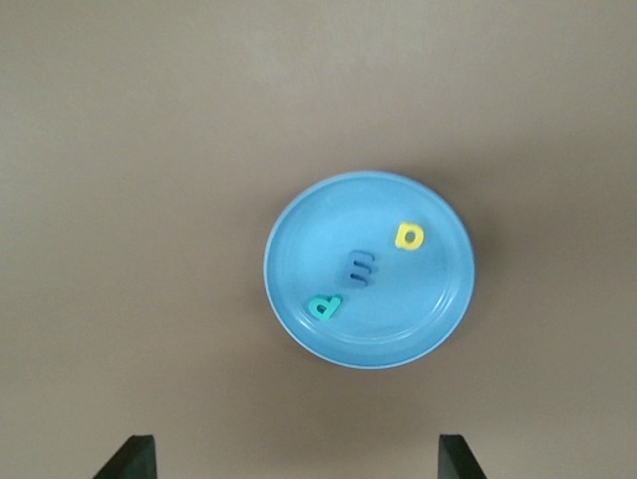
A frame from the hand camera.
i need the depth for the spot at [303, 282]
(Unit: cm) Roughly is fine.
47 centimetres
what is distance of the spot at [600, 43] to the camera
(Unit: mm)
397 millimetres
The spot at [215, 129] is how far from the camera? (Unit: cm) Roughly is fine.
45 centimetres
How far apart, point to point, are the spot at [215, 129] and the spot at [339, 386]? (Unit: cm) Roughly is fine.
29 centimetres
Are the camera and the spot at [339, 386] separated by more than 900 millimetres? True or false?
false
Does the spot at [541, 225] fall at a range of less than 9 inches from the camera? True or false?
false
